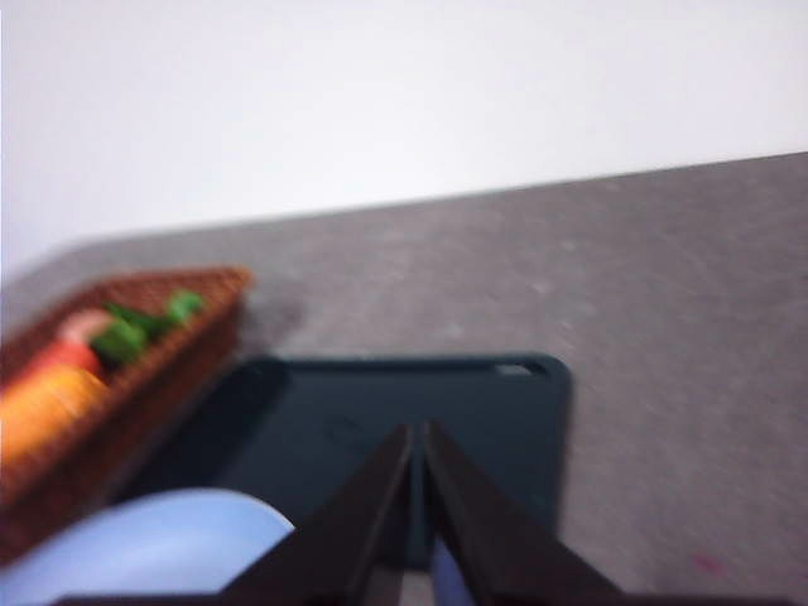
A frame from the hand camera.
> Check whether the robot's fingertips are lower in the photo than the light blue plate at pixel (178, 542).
No
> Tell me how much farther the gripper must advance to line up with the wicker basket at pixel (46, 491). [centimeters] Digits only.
15.6
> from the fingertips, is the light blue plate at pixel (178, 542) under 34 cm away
Yes
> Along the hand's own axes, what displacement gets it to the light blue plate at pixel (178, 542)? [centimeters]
left 12.5; down 15.6; forward 13.1
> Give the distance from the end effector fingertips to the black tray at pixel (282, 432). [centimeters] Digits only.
26.6
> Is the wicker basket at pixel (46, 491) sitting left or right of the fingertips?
left
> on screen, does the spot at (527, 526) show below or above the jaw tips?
Below
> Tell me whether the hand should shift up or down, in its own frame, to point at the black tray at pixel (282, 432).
down
